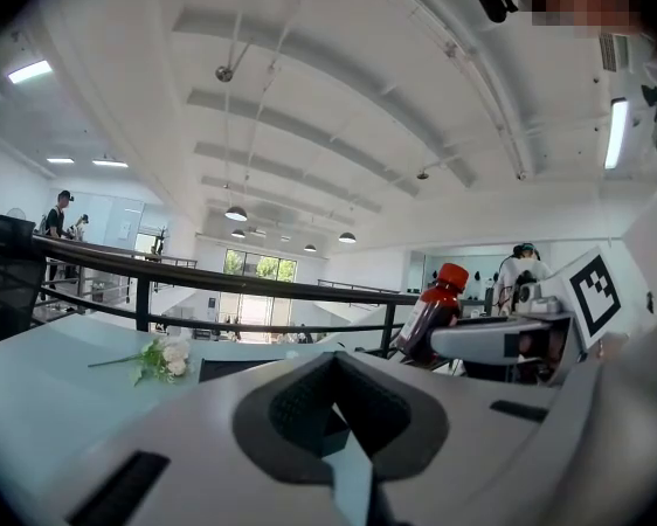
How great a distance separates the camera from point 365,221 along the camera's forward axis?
6.336 metres

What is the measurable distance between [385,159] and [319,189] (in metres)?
2.002

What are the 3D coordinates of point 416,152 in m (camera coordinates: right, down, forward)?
(1.769, -2.255, 3.021)

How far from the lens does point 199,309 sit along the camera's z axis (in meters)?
6.076

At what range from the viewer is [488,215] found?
3.119 m

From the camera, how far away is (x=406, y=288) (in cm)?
483.3

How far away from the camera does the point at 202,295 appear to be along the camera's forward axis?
247.45 inches

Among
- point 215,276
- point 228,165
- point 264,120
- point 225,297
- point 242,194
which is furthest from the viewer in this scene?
point 225,297

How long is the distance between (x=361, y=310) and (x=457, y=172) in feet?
14.853

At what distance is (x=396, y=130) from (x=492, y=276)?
4.607 metres

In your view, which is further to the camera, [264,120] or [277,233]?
[277,233]

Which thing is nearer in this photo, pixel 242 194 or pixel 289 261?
pixel 242 194

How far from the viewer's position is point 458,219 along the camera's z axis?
3690 millimetres

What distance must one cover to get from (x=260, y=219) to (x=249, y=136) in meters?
3.703

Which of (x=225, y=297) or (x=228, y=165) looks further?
(x=225, y=297)

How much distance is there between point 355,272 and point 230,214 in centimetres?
428.7

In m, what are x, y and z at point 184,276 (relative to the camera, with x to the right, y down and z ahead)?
(-0.589, 0.051, 0.605)

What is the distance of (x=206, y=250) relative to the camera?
580.0 cm

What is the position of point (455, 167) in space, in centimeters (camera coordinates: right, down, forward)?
(255.4, -195.8, 286.9)

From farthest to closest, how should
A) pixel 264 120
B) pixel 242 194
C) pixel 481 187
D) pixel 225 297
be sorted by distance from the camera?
pixel 225 297 > pixel 242 194 > pixel 481 187 > pixel 264 120

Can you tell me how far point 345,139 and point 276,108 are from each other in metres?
1.440

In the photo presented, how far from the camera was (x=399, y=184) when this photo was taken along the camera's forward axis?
13.567ft

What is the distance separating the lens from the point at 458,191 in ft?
12.133
